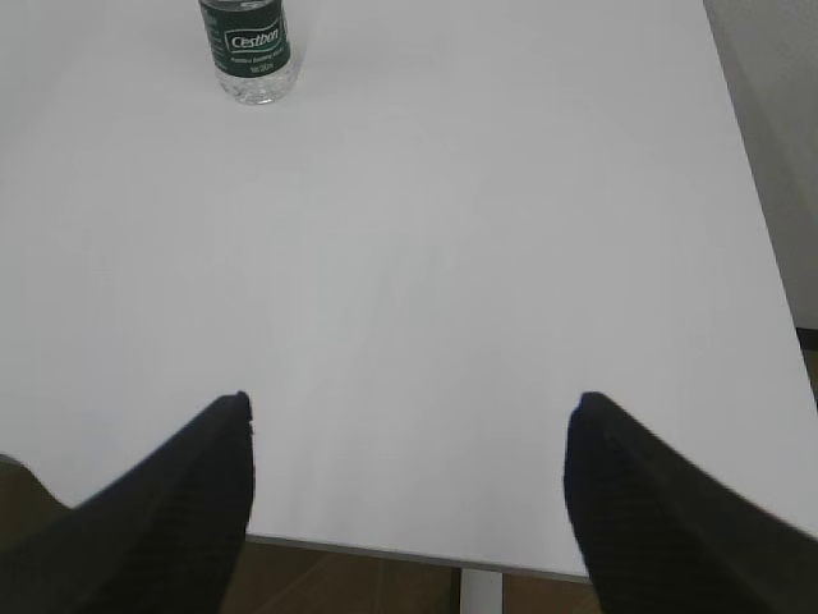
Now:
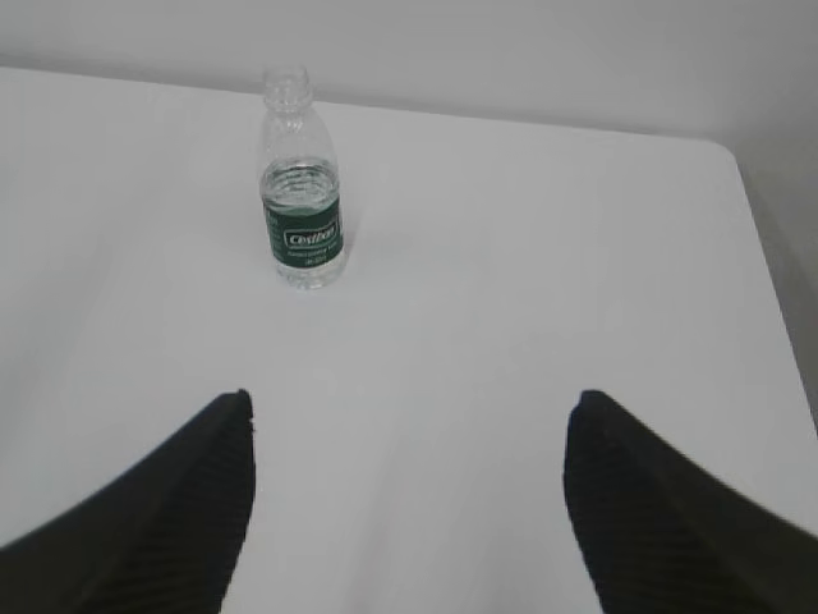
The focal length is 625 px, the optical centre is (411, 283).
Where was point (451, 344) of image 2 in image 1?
[408, 151]
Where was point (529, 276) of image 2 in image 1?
[486, 85]
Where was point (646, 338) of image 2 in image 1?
[601, 137]
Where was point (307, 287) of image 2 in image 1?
[254, 102]
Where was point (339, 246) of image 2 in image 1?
[286, 53]
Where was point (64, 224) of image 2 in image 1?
out of view
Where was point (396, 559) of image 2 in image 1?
[360, 336]
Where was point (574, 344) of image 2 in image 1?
[531, 146]
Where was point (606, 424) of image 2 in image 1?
on the gripper
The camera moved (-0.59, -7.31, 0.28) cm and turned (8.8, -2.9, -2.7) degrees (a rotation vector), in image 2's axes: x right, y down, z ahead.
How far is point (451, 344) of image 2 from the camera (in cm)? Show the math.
Match in image 1: (408, 151)
Lens distortion: small
Without the rotation = (408, 151) rotated by (-8.8, 2.9, 2.7) degrees = (443, 249)
Disparity in y = 249 - 344 = -95 px
Pixels from centre = 249 - 283 = -34 px
Depth = (focal length · move down - pixels from centre · move ahead) / disparity = (625 · (-7.31) - (-34) · 0.28) / (-95) = (-4568.75 - (-9.52)) / (-95) = -4559.23 / (-95) = 48.0 cm
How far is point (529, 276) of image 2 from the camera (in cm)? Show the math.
Match in image 1: (486, 85)
Lens distortion: small
Without the rotation = (486, 85) rotated by (-8.8, 2.9, 2.7) degrees = (522, 190)
Disparity in y = 190 - 276 = -86 px
Pixels from centre = 190 - 283 = -93 px
Depth = (focal length · move down - pixels from centre · move ahead) / disparity = (625 · (-7.31) - (-93) · 0.28) / (-86) = (-4568.75 - (-26.04)) / (-86) = -4542.71 / (-86) = 52.8 cm
